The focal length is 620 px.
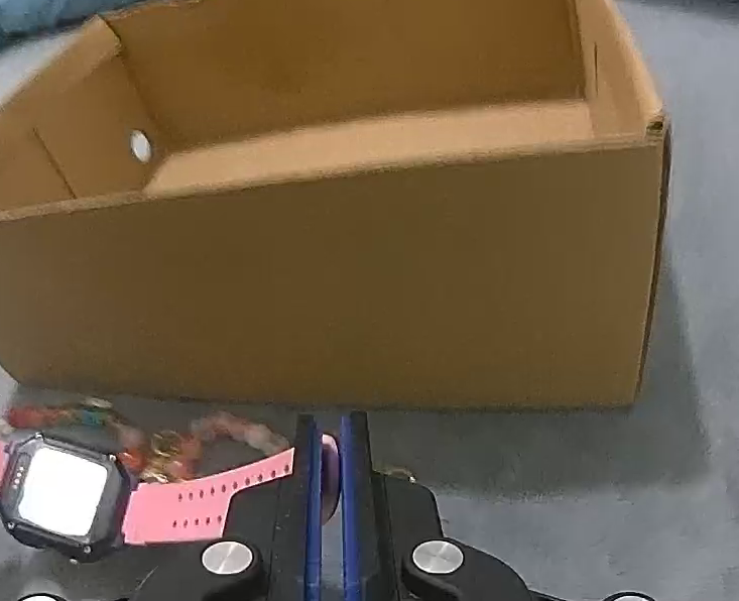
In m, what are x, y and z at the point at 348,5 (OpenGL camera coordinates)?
(-0.011, 0.172, -0.335)

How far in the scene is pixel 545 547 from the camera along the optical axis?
7.45 inches

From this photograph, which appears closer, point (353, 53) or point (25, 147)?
point (25, 147)

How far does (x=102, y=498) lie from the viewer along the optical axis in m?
0.163

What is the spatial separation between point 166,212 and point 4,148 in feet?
0.631

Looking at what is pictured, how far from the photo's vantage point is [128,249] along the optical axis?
0.637 feet

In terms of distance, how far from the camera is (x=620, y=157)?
132mm

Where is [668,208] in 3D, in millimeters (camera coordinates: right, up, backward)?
(147, 44, -277)

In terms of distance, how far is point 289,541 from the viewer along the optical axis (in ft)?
0.285

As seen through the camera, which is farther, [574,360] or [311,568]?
[574,360]

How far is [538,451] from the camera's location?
215 mm

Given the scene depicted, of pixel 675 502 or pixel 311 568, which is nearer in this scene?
pixel 311 568

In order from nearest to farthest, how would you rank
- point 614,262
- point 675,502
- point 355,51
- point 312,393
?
point 614,262 < point 675,502 < point 312,393 < point 355,51

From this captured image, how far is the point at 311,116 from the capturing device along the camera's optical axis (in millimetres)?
398

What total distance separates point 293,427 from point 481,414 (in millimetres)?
76

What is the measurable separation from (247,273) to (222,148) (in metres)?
0.257

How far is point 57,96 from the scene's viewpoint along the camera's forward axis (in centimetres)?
33.2

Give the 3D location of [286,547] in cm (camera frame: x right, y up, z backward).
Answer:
(-1.2, -3.6, -8.6)

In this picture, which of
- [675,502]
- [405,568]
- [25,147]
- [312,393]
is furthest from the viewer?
[25,147]

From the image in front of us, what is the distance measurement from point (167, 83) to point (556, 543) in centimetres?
36.9

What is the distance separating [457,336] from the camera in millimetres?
198

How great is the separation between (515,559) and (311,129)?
0.304 metres

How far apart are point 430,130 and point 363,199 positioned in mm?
221
